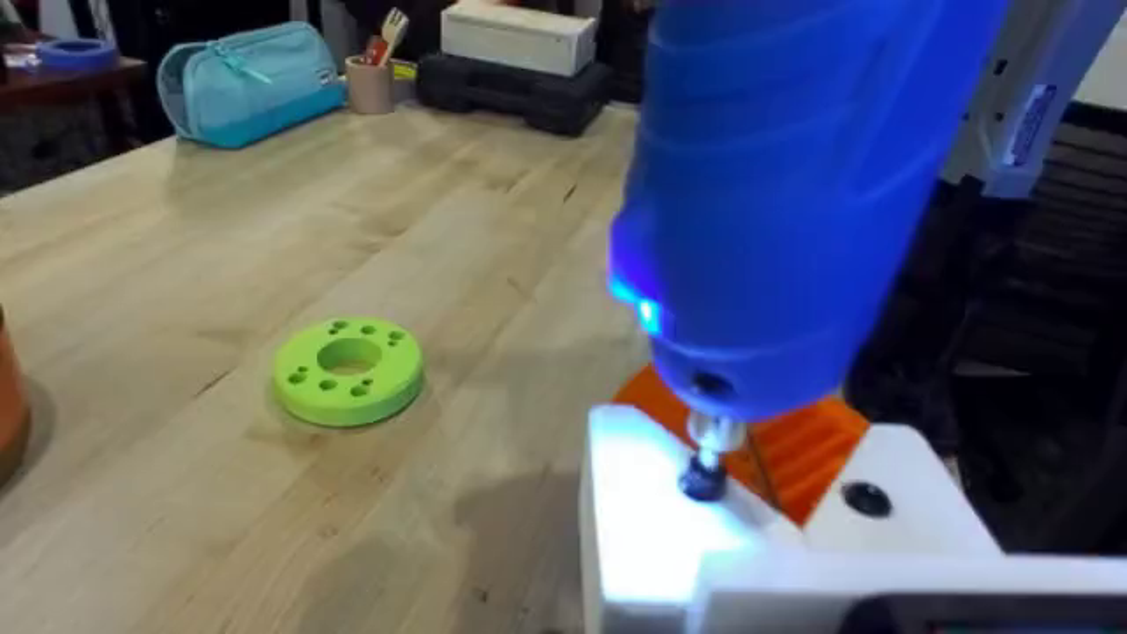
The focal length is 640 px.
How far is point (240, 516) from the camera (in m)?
0.323
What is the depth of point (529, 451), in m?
0.381
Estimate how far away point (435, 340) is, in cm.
45.8
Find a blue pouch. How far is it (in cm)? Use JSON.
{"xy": [243, 85], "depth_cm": 68.2}
